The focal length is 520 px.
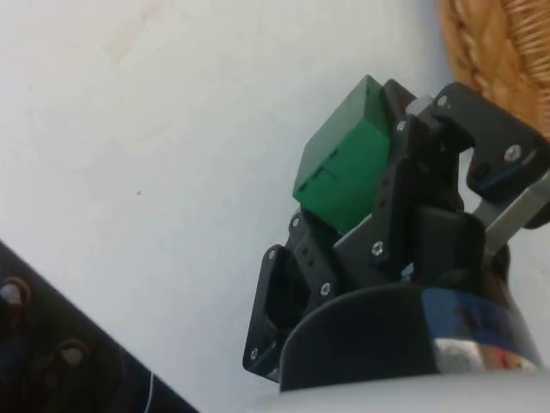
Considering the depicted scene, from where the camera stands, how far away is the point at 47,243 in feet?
1.63

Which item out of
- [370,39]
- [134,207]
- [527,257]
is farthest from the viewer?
[134,207]

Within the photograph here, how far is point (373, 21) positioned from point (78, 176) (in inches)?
10.69

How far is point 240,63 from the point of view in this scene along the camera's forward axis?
0.36 meters

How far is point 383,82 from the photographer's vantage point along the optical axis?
344 mm

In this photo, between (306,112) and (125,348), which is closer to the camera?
(306,112)

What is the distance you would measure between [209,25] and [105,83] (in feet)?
0.32

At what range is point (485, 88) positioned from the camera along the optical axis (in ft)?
0.90

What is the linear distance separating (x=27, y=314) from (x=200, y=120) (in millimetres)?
1694

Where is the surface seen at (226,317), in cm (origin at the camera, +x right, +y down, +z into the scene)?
(-4.8, 9.6, 49.5)

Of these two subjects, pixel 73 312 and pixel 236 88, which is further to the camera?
pixel 73 312

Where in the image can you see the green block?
(344, 175)

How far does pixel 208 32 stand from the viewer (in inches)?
13.95

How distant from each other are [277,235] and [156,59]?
163 millimetres

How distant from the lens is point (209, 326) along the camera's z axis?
1.663ft

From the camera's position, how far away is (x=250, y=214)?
42.6cm

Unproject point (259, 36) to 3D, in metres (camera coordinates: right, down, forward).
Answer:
(-0.011, -0.119, 0.348)

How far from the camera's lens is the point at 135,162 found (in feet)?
1.39
